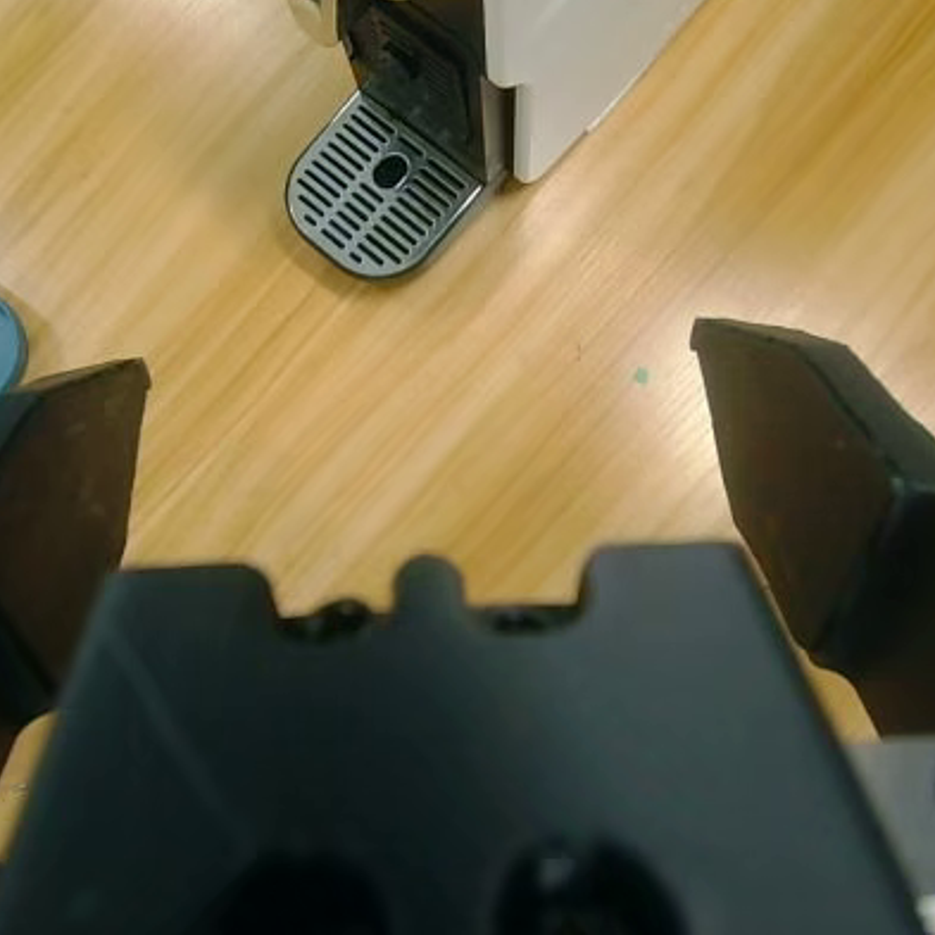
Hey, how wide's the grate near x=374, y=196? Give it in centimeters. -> 8.4 centimeters.
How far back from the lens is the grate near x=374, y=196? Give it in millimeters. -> 348 millimeters.
